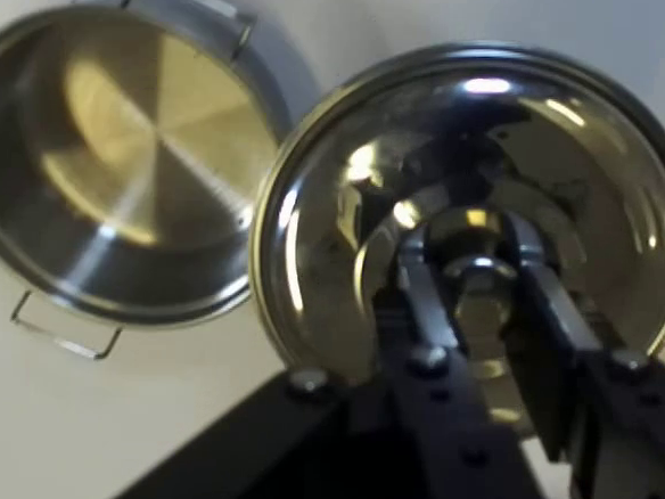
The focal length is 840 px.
Which one is more in the foreground, the shallow pot near x=111, y=169 or the point at x=76, y=485? Reply in plain English.

The shallow pot near x=111, y=169 is closest.

Which one is more in the foreground, the point at x=286, y=267 or the point at x=372, y=54? Reply in plain English.

The point at x=286, y=267 is closest.

Which one is more in the foreground, the point at x=503, y=248 or the point at x=82, y=493? Reply in plain English.

The point at x=503, y=248 is closest.

Which one is more in the foreground, the point at x=457, y=418 or the lid near x=471, y=156? Reply in plain English.

The point at x=457, y=418 is closest.

Distance of the point at x=415, y=111 from the lens? Reply in plain English.

Its depth is about 18.3 cm.

